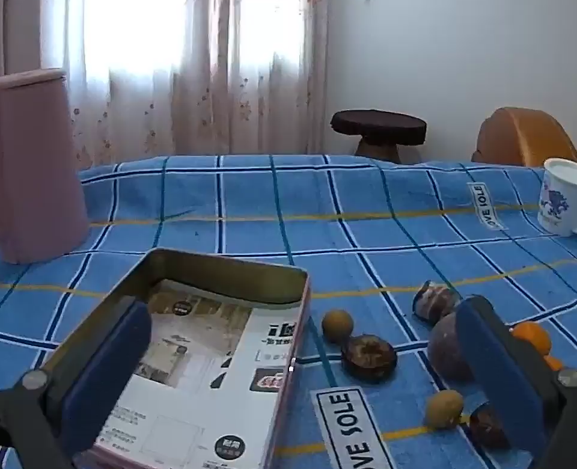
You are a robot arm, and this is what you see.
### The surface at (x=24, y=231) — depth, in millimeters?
Around 342 mm.

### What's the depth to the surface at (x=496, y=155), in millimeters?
Around 1580 mm.

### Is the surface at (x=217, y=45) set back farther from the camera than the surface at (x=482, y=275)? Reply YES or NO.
YES.

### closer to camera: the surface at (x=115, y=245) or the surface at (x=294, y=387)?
The surface at (x=294, y=387).

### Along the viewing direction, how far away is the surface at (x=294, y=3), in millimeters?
Around 1918 mm.

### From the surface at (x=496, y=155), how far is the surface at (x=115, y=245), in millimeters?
Around 1746 mm.

